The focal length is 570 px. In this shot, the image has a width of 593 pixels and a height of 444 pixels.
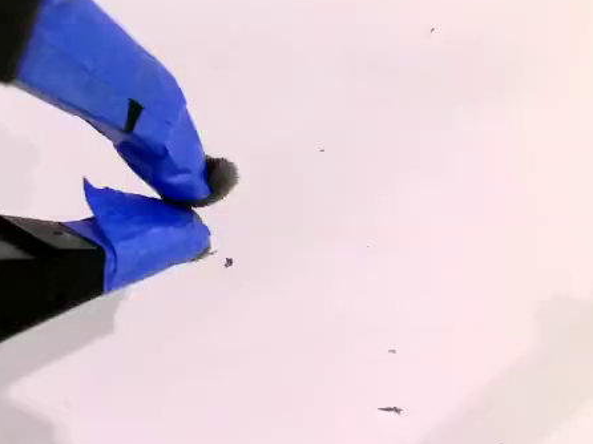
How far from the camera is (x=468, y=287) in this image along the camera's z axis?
7.79 inches

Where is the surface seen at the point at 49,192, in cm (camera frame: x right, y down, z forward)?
(-7.6, -1.0, 17.7)

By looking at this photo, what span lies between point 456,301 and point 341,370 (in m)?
0.048

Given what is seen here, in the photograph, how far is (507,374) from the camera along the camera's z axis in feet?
0.635

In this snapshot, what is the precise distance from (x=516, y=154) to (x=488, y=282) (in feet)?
0.172

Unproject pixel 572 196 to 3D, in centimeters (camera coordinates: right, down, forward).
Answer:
(9.9, -1.0, 21.2)

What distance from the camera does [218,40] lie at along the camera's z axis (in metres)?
0.198

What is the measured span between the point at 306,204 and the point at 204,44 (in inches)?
2.69

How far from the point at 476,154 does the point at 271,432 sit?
0.415 feet

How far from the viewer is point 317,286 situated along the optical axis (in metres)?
0.188

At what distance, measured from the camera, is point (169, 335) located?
0.175 m

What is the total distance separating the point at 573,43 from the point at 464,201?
0.267 feet

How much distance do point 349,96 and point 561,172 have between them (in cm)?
8.3

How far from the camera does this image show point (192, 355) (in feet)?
0.576

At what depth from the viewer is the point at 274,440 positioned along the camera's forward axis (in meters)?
0.175

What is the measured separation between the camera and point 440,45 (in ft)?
0.702

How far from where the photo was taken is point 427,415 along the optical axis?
0.186m

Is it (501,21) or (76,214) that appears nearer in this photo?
(76,214)

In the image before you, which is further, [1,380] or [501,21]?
[501,21]

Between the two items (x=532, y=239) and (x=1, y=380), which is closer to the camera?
(x=1, y=380)

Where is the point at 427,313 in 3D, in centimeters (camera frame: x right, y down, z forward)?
(4.4, 3.4, 19.3)
